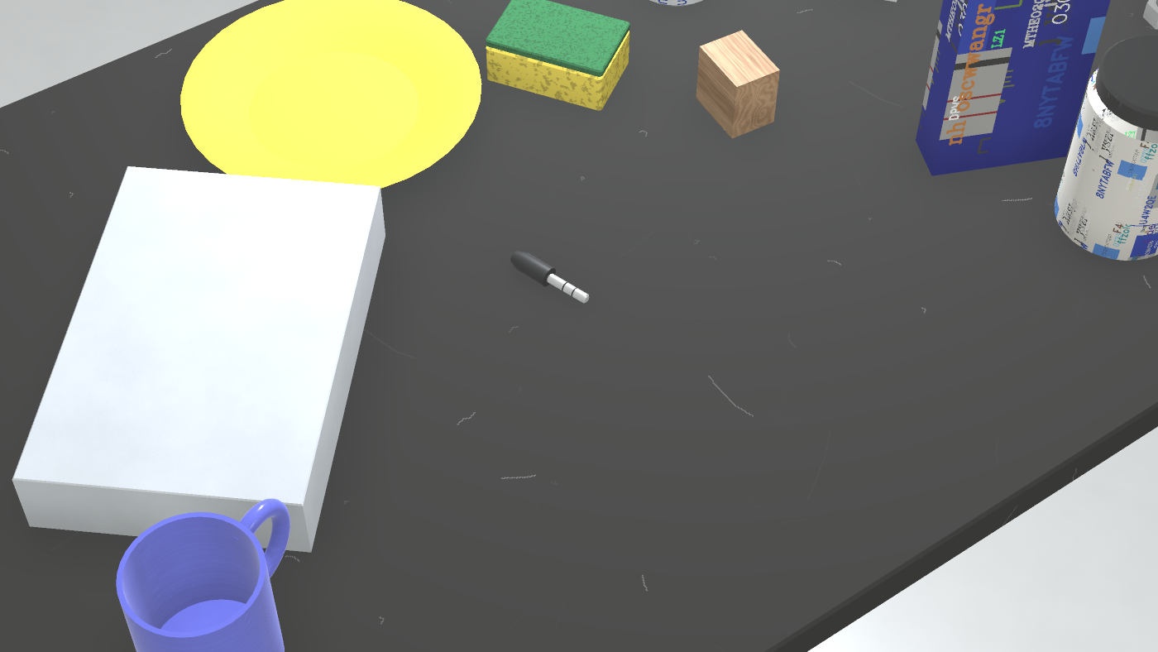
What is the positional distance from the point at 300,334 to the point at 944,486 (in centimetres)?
38.5

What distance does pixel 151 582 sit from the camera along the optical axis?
3.265 feet

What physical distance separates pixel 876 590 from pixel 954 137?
333 millimetres

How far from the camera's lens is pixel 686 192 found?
1248 millimetres

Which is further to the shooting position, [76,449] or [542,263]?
[542,263]

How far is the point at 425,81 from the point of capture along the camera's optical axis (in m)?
1.306

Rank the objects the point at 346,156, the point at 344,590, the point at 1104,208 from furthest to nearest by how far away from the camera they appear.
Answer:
the point at 346,156, the point at 1104,208, the point at 344,590

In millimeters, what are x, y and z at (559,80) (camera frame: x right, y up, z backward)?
(-13, 167, -1288)

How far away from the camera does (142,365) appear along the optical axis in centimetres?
108.9

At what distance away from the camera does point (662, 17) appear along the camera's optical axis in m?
1.362

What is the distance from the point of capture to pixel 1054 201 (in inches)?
48.99

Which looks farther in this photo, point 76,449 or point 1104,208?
point 1104,208

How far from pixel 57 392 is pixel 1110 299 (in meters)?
0.644

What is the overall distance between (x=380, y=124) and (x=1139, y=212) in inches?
19.65

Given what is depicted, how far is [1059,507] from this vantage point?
202.9 cm

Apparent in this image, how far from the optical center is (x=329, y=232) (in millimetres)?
1158

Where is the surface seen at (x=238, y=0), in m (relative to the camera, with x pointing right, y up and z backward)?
(-0.462, 0.442, -2.565)
